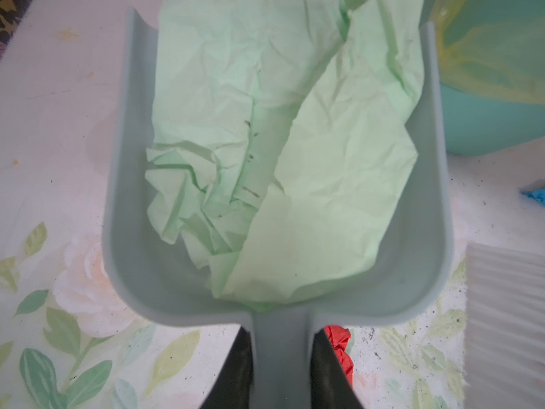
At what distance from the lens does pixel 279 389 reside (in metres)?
0.071

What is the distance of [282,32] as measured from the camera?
93 mm

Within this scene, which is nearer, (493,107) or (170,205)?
(170,205)

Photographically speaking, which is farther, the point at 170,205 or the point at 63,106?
the point at 63,106

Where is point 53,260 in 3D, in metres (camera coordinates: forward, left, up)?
(0.234, 0.212, -0.051)

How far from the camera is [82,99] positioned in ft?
0.860

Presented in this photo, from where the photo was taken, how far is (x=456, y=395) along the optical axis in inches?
10.56

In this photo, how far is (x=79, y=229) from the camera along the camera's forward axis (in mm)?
241

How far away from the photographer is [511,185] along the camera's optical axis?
32.8 centimetres

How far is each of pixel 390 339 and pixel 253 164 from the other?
27.9cm

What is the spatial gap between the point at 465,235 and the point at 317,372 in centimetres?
34.2

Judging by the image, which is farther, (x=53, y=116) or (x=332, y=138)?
(x=53, y=116)

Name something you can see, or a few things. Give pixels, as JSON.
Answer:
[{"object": "dustpan", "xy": [422, 265]}]

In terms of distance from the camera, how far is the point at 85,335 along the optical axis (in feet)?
0.750

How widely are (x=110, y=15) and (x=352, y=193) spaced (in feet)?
1.212

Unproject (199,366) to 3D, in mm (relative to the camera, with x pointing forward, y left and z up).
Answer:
(237, 72, -150)

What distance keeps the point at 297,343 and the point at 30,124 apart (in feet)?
1.113

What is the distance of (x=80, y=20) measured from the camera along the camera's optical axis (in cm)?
27.6
